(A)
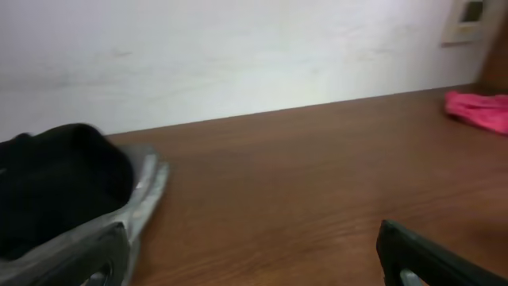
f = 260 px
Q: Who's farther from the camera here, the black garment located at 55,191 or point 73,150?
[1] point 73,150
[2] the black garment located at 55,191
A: [1] point 73,150
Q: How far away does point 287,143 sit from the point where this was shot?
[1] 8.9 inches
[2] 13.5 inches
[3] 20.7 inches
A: [3] 20.7 inches
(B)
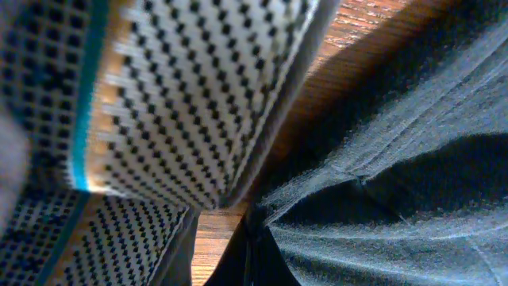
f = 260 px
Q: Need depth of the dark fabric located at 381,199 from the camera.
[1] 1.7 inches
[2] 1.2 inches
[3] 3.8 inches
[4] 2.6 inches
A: [3] 3.8 inches
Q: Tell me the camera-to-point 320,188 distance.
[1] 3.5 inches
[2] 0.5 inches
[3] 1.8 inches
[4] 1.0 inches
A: [1] 3.5 inches
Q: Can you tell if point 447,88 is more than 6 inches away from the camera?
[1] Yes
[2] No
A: [2] No
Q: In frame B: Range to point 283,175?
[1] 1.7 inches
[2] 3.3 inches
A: [2] 3.3 inches
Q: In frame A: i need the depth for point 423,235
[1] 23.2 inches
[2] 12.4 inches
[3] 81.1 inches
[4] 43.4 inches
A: [2] 12.4 inches
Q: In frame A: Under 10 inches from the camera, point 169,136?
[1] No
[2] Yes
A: [1] No
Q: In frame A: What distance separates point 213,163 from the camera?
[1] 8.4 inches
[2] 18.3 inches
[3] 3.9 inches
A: [2] 18.3 inches
